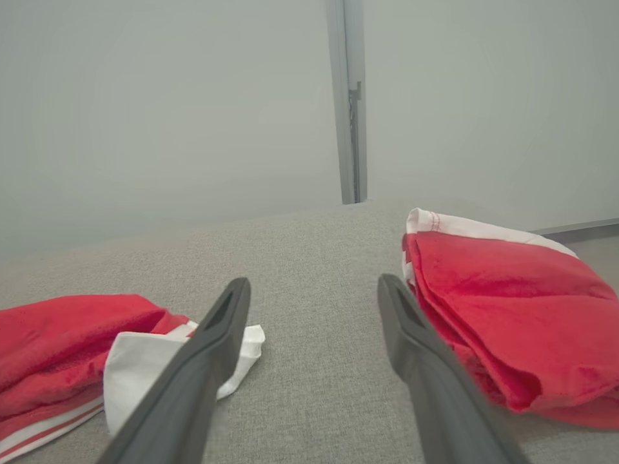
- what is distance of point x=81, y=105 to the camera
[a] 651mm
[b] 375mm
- [a] 651mm
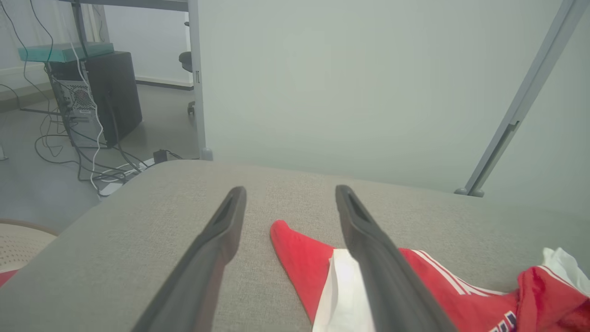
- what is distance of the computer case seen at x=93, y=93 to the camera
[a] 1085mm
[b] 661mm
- [a] 1085mm
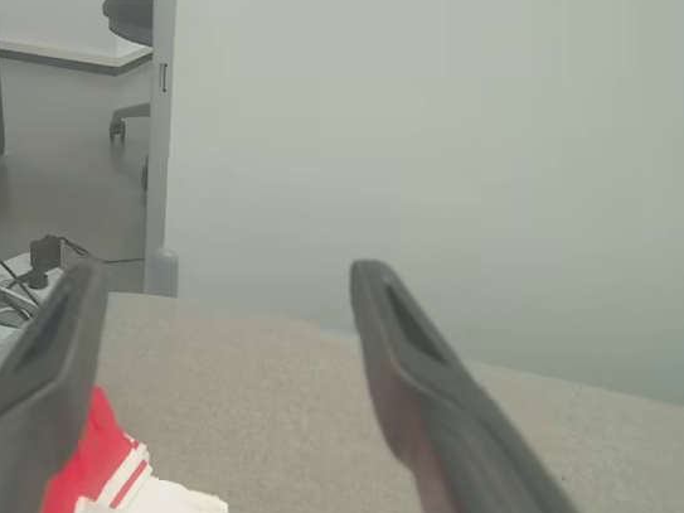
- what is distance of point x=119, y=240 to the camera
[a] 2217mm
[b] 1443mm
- [b] 1443mm
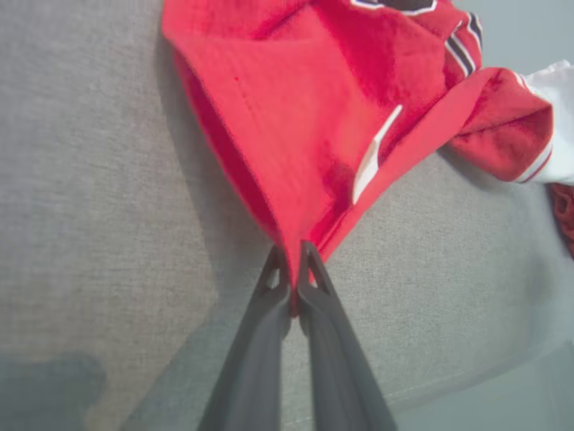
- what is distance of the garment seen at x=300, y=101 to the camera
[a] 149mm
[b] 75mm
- [a] 149mm
